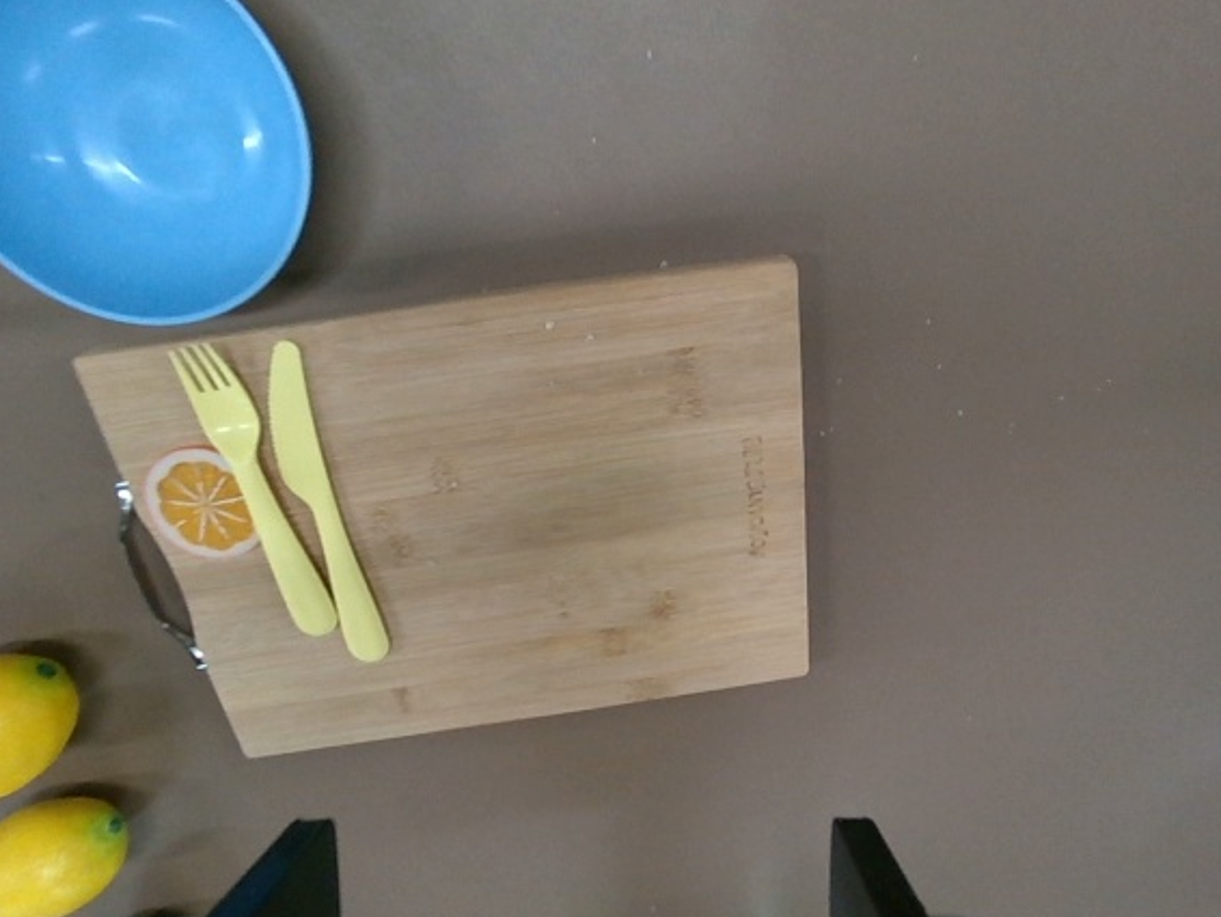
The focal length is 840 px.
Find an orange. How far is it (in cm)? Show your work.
Position in the image: (193, 501)
Edge pixels: (174, 450), (210, 556)
Span in the image = sqrt((210 - 174)^2 + (556 - 450)^2) = 112 px
Physical span ≈ 5.5 cm
Depth = focal length * physical span / span in the image = 840 * 5.5 / 112 = 41.2 cm
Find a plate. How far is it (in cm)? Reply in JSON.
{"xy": [126, 145], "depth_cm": 33.3}
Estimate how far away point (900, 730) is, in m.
0.526
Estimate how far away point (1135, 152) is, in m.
0.382
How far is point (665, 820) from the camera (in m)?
0.542
